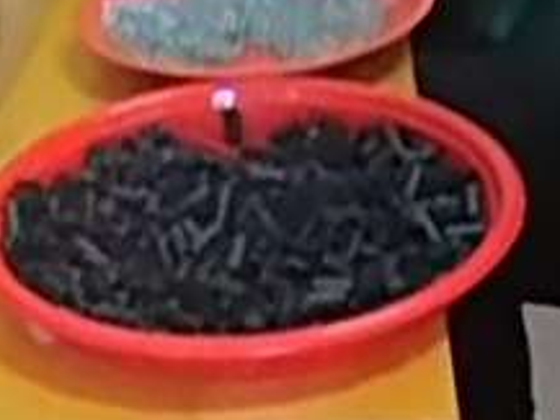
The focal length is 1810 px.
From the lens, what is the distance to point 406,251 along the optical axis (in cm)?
76.4

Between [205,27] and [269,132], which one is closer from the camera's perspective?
[269,132]

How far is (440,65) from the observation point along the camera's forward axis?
1164 mm

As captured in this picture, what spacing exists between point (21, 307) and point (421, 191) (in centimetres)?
19.1

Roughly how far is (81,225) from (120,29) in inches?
8.30

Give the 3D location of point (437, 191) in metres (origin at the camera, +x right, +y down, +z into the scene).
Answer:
(0.071, -0.008, 0.816)

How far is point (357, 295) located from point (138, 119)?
16.9 centimetres

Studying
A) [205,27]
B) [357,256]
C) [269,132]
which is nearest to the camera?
[357,256]

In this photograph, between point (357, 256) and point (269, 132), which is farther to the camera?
point (269, 132)

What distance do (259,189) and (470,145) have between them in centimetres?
10.6

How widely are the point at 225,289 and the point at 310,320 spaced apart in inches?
1.70

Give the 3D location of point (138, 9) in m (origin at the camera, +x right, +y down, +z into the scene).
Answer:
(-0.078, -0.110, 0.990)

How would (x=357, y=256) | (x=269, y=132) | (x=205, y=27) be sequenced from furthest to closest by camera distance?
(x=205, y=27) → (x=269, y=132) → (x=357, y=256)

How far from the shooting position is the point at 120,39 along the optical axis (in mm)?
969

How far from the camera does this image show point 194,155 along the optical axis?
837 mm

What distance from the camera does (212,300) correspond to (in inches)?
29.38

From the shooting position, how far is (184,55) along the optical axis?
963 mm

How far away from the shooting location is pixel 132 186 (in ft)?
2.693

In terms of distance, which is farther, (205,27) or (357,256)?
(205,27)

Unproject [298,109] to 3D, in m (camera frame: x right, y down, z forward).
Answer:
(0.009, -0.048, 0.873)

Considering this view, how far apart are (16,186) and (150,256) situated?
88 millimetres

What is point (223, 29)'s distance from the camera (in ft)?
3.266

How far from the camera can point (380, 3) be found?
3.352 ft
